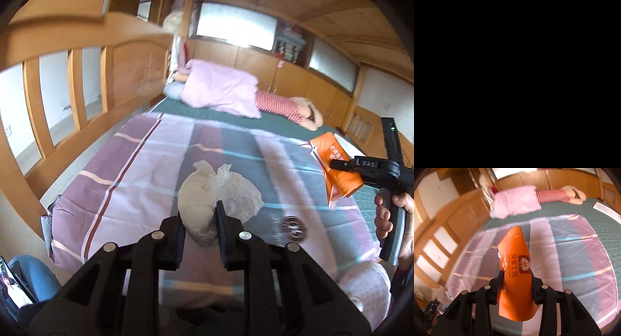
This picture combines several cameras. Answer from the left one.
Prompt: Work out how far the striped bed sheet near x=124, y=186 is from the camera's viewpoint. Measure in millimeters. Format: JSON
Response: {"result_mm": 343}

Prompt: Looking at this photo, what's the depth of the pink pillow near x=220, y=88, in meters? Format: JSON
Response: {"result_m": 0.858}

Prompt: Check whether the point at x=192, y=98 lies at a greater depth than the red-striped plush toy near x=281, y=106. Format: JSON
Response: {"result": false}

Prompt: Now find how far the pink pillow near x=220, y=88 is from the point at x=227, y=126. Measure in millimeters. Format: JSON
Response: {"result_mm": 330}

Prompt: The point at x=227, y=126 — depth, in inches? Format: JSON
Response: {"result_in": 27.4}

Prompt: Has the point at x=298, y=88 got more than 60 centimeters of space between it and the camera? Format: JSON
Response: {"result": true}

